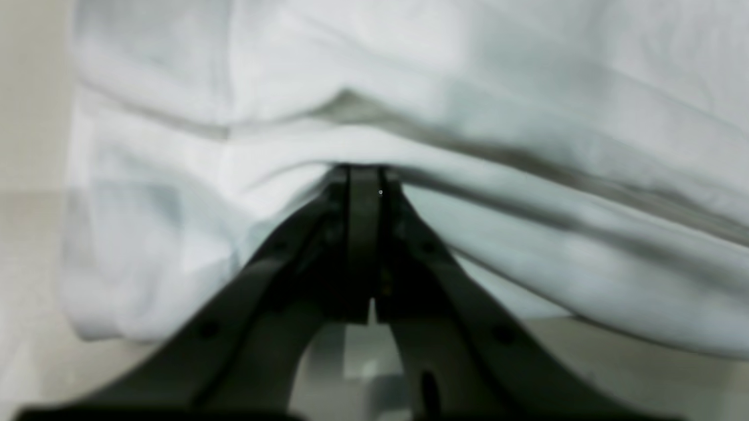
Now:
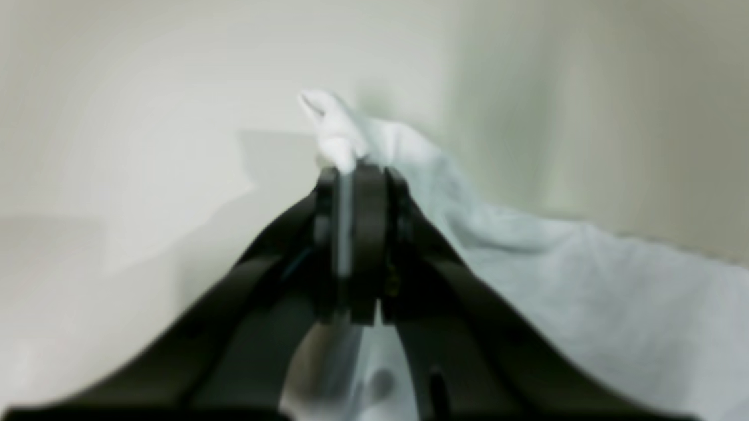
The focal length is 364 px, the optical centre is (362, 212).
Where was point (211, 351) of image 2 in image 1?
on the gripper
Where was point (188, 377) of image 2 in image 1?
on the gripper
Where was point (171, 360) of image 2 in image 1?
on the gripper
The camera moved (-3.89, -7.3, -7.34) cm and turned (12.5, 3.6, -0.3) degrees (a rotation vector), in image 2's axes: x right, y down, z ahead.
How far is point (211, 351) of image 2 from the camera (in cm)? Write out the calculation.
Same point in image 1: it moves with the camera, so can't triangulate
Depth by eye ≈ 5.7 cm
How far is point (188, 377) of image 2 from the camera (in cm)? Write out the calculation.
Same point in image 1: it moves with the camera, so can't triangulate
Depth by eye ≈ 5.2 cm
